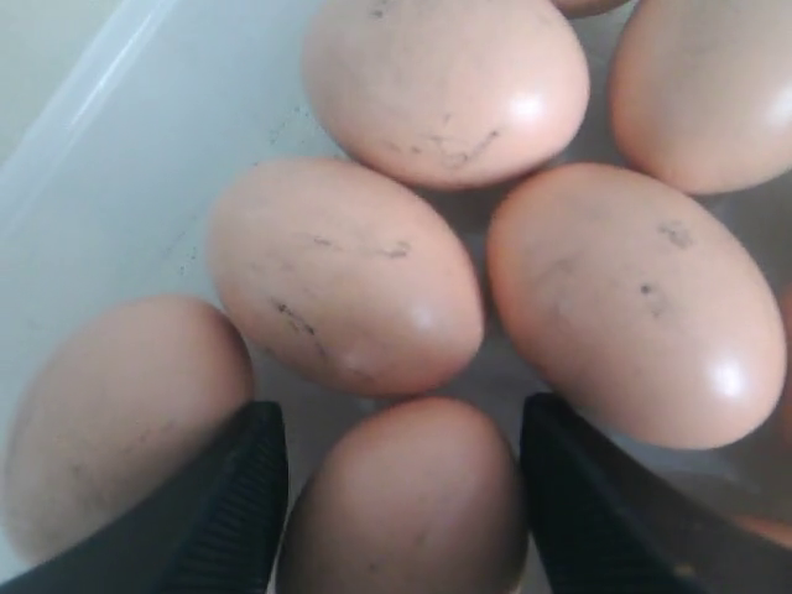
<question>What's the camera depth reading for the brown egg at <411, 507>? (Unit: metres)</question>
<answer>0.088</answer>
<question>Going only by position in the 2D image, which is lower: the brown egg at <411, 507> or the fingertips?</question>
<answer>the brown egg at <411, 507></answer>
